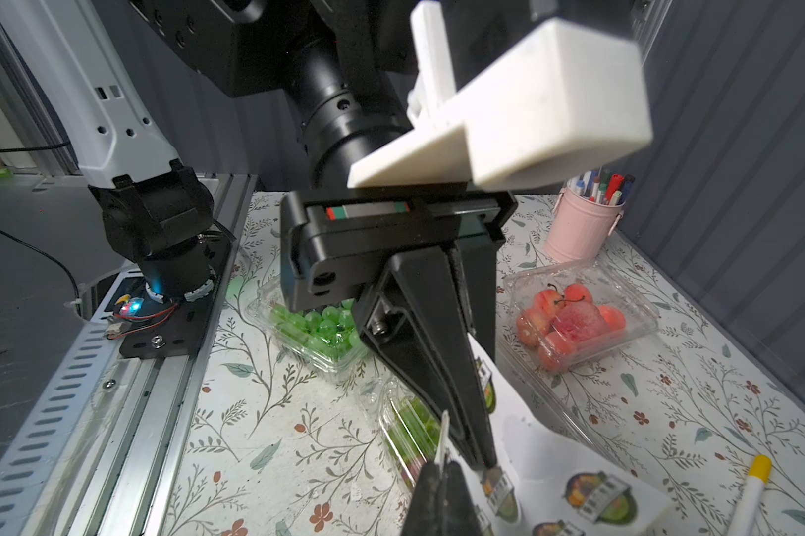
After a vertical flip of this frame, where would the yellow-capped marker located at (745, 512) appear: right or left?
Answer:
Right
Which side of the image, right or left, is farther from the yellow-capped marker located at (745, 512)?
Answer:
Left
